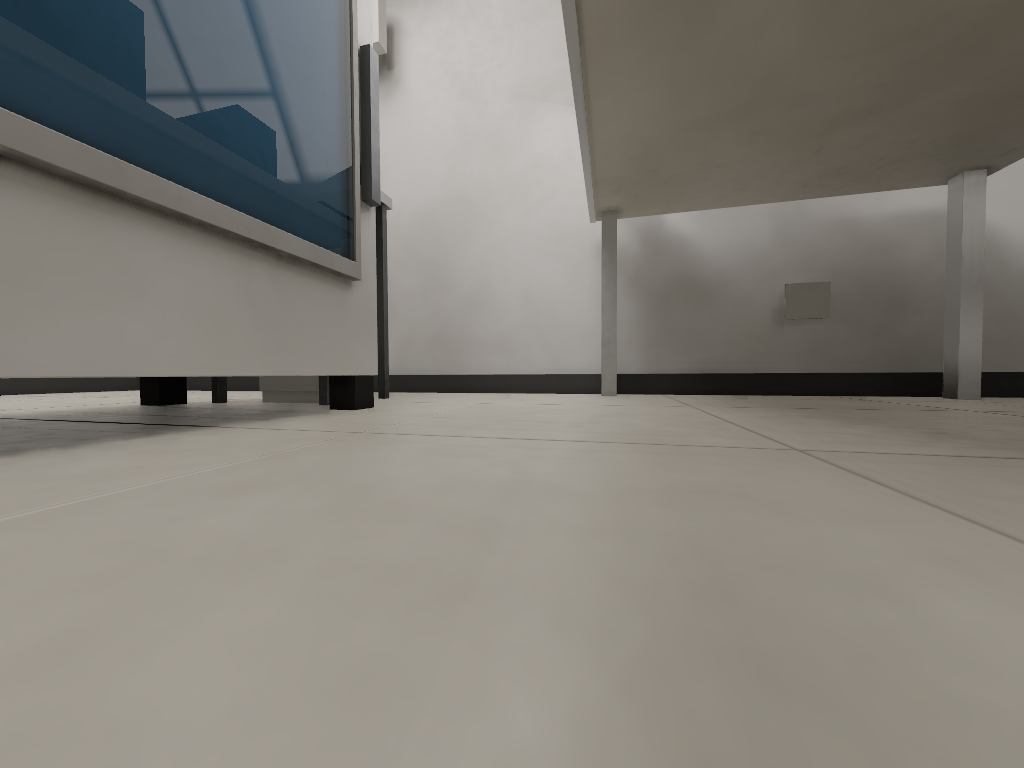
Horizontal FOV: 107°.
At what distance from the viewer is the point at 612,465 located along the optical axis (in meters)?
0.376

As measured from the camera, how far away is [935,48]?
0.757 metres

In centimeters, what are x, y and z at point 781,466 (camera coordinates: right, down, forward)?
(26.4, 8.1, 36.9)

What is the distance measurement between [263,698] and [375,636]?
0.034m

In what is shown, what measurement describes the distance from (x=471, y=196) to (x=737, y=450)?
1.820 m

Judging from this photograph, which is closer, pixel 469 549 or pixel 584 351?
pixel 469 549

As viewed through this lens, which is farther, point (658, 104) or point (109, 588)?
point (658, 104)

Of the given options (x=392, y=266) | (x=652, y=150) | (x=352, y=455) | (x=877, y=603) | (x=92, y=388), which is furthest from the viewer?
(x=92, y=388)

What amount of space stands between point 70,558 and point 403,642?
195 millimetres

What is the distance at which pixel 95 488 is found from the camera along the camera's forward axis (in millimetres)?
308

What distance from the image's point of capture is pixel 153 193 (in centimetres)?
51.9

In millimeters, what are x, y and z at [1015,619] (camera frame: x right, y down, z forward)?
(186, 87, 140)

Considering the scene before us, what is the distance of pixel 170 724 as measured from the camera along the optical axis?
0.099 meters

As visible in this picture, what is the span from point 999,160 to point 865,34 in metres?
0.928

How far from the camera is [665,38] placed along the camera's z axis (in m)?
0.731

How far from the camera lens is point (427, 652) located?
125 millimetres

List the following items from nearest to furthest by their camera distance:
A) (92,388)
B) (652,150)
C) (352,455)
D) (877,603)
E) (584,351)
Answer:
(877,603) < (352,455) < (652,150) < (584,351) < (92,388)

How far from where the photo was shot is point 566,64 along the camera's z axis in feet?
5.739

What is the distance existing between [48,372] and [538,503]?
59.3 cm

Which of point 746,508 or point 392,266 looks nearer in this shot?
point 746,508

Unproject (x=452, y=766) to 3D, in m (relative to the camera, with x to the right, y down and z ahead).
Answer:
(-0.014, 0.090, 0.088)

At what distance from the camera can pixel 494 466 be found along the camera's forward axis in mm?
375

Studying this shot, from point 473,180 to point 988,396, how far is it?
221.8 centimetres
